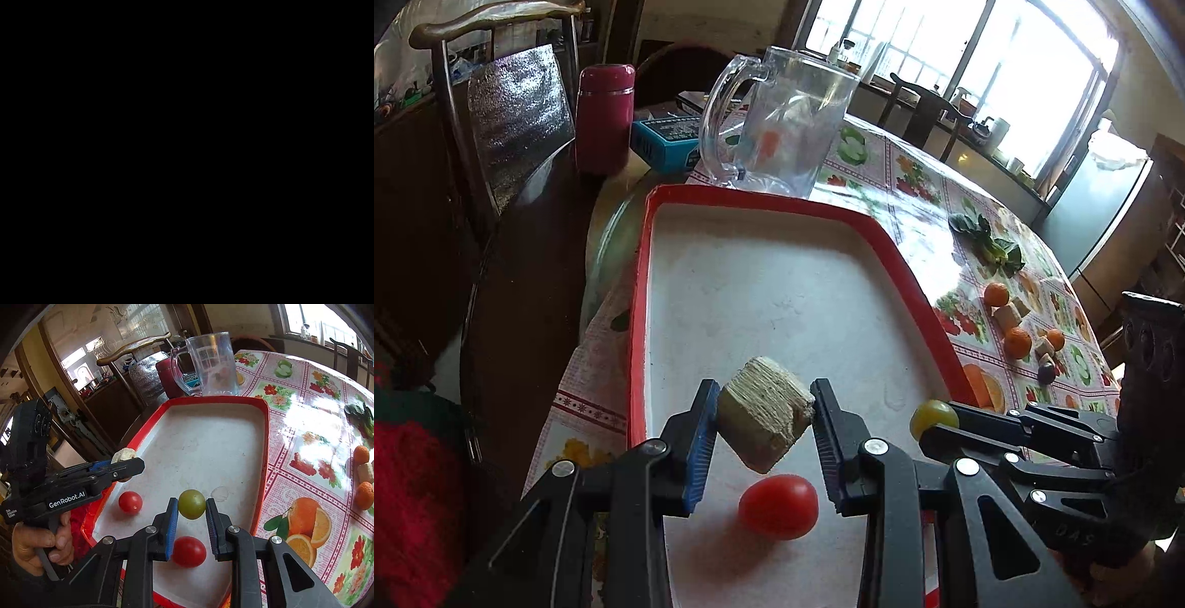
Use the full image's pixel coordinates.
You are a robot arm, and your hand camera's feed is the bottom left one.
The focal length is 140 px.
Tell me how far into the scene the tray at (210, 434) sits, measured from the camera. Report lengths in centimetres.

22.5 centimetres

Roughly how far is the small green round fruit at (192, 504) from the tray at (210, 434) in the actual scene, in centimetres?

14.1 centimetres

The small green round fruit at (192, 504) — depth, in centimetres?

11.3 centimetres

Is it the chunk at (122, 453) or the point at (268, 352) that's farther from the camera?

The point at (268, 352)

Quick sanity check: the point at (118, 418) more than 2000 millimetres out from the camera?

No

